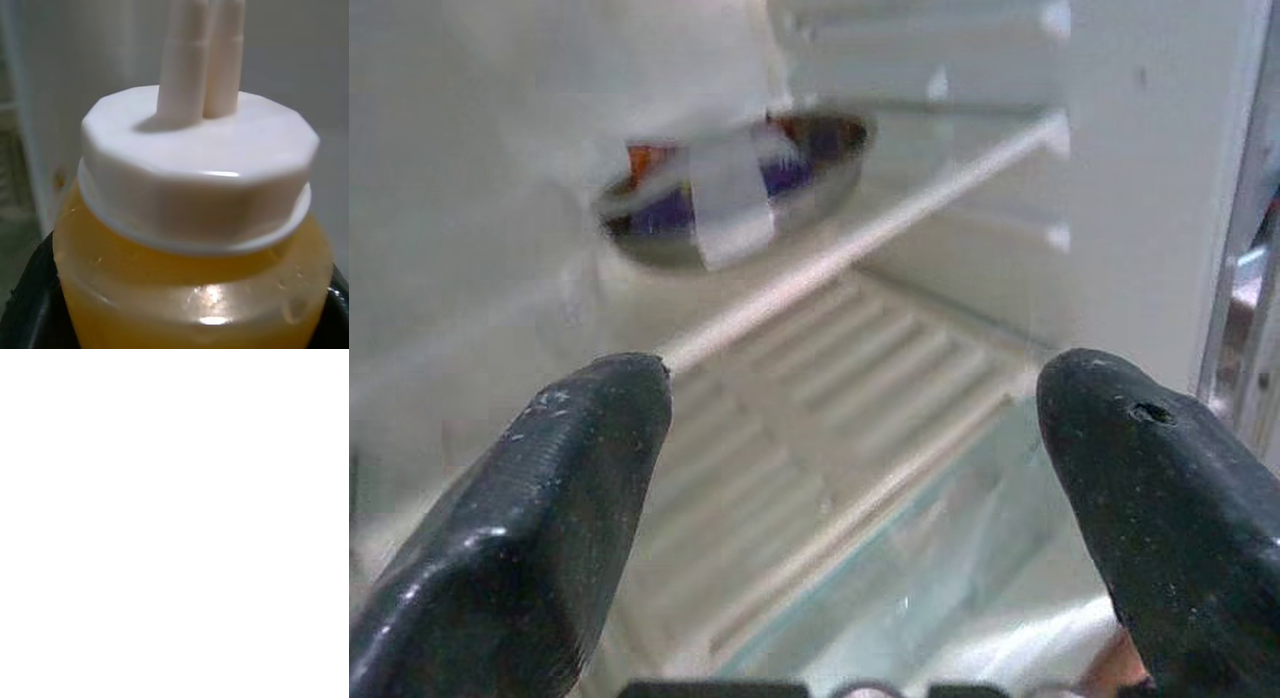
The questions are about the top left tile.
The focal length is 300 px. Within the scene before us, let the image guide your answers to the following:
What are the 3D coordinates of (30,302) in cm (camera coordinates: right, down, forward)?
(-2.7, 2.4, 5.5)

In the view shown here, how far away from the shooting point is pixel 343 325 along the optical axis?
0.207 feet

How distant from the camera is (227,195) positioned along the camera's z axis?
0.204 ft

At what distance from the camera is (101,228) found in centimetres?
6.1

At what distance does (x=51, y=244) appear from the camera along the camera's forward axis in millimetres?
62

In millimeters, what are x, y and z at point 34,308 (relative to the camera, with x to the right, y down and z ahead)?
(-26, 25, 54)

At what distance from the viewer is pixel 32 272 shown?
0.195 feet

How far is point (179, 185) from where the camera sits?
59 mm

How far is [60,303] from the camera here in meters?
0.06

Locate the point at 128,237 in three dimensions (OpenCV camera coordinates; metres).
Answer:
(-0.009, 0.013, 0.059)

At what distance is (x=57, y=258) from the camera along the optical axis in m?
0.06

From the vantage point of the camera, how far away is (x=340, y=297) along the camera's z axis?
0.212ft
